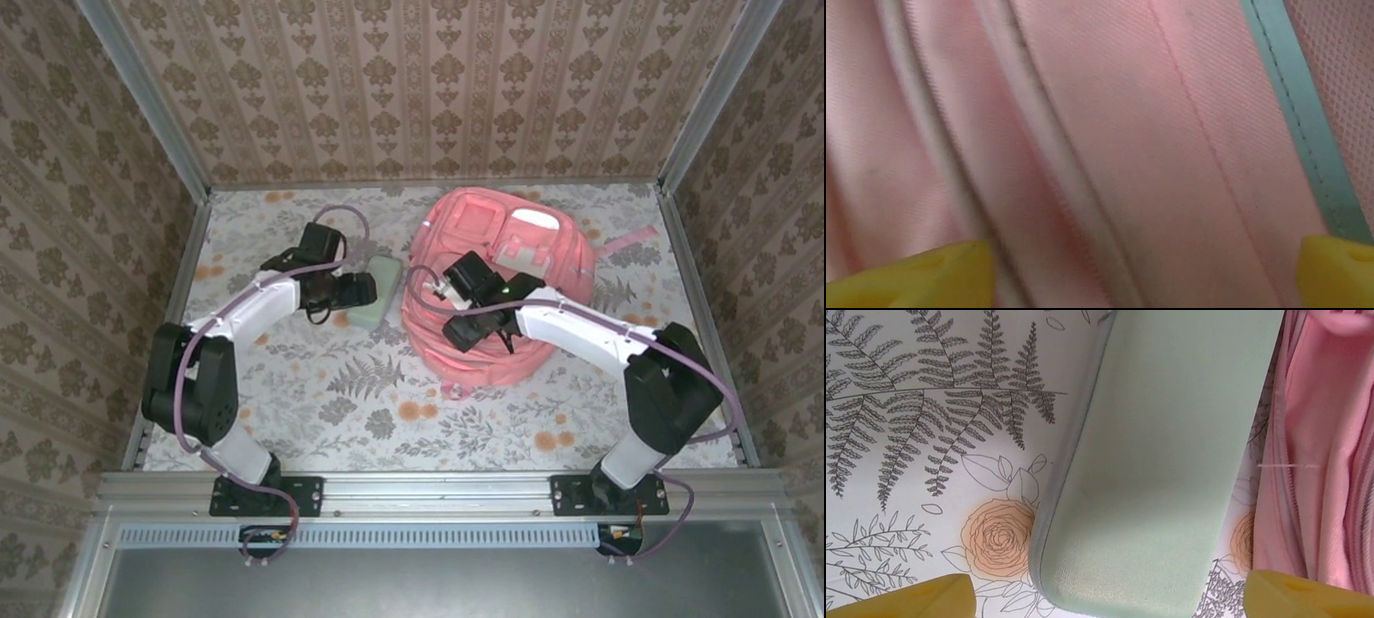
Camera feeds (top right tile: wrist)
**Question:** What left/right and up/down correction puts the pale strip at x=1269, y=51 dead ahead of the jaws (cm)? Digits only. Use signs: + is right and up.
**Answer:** 2.9, 3.9

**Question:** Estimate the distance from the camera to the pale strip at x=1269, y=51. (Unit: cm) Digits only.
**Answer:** 10.0

